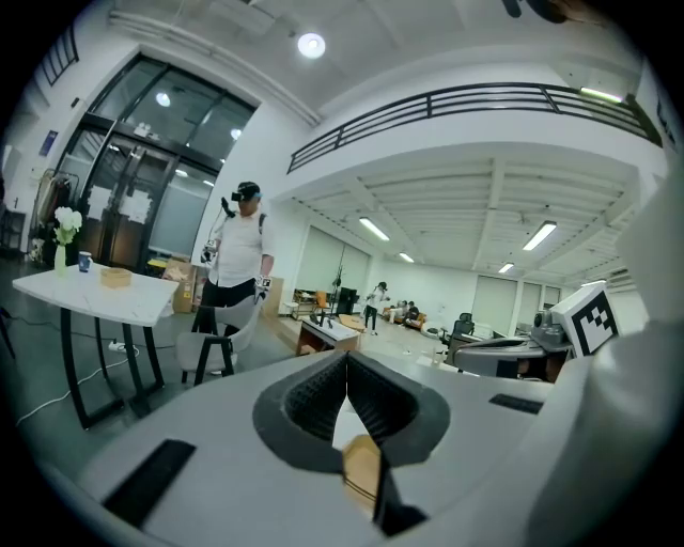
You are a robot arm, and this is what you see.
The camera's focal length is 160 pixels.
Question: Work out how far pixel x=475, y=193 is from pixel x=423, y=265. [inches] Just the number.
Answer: 159.2

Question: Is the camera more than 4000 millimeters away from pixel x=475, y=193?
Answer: Nope

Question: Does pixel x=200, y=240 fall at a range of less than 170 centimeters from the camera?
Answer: Nope

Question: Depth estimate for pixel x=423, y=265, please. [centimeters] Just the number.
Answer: 555.1

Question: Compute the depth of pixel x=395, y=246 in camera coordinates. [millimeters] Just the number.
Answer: 5023

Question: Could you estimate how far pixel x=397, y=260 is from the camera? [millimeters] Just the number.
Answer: 5906

